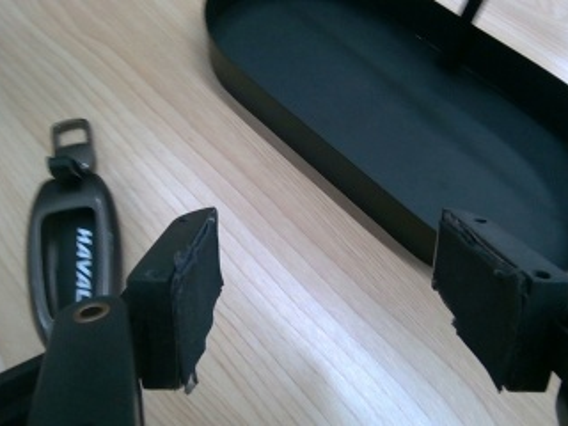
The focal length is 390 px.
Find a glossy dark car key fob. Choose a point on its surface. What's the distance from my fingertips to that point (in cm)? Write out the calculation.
Where the fingertips would meet: pixel (324, 235), depth ≈ 11.2 cm
Glossy dark car key fob: pixel (73, 233), depth ≈ 18.6 cm
Forward = object depth - fingertip depth = 18.6 - 11.2 = 7.4 cm
Right of the fingertips ≈ -11.5 cm
Down from the fingertips ≈ 0.4 cm
Total distance = √(forward² + right² + down²) = √(7.4² + (-11.5)² + 0.4²) = 13.7 cm
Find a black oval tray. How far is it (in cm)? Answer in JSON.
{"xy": [432, 121], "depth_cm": 26.0}
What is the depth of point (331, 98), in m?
0.26
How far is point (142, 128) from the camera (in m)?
0.24
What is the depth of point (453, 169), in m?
0.24
